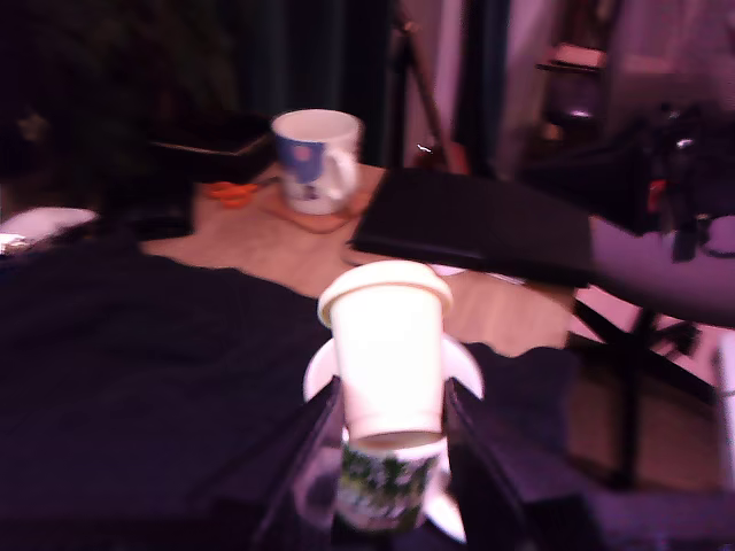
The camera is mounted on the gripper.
Would the dark cloth at x=149, y=367 need to be nudged right or left to be horizontally centred in the image? right
With the gripper camera view in mind, would the mug at x=307, y=175 be narrower than 4 cm? Answer yes or no. no
Where is the mug at x=307, y=175 relative to the dark cloth at x=149, y=367 in the image, left or right? right
To be placed on the mug at x=307, y=175, does the dark cloth at x=149, y=367 have to go down or up in the frame? up
